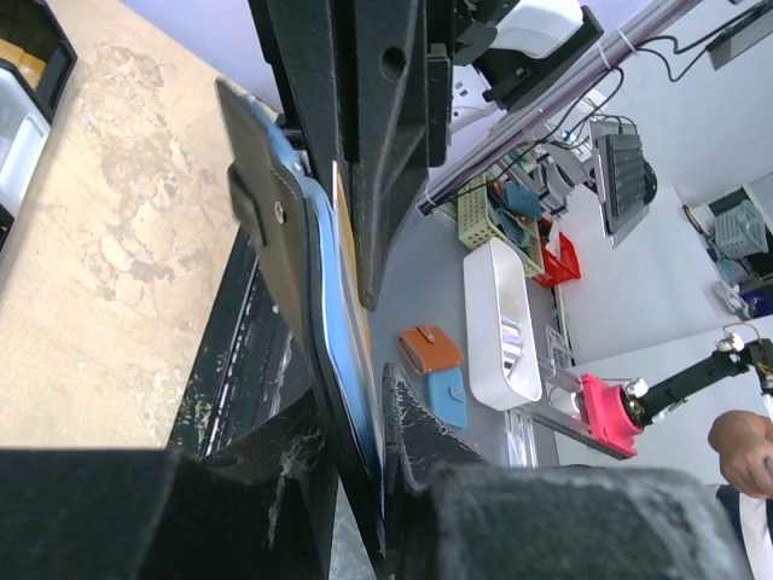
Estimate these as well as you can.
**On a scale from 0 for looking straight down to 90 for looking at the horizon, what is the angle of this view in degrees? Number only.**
50

